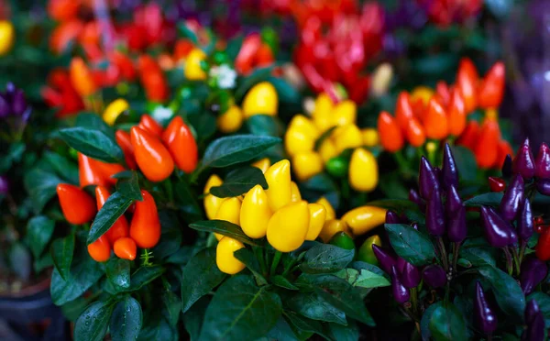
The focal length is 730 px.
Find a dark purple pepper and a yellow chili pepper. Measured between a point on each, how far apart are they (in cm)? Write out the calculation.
Dark purple pepper: pixel (483, 312), depth: about 33.0 cm
Yellow chili pepper: pixel (255, 213), depth: about 34.7 cm
Offset in the image plane: about 11.2 cm
Depth offset = 34.7 - 33.0 = 1.7 cm
Straight-line distance = sqrt(offset in the image plane^2 + depth offset^2) = sqrt(11.2^2 + 1.7^2) = 11.3 cm
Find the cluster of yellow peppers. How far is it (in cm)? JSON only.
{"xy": [280, 215], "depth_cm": 34.1}
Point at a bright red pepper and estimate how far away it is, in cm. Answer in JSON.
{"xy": [75, 203], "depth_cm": 39.4}
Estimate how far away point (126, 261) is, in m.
0.374
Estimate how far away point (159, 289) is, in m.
0.399
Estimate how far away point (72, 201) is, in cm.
39.2
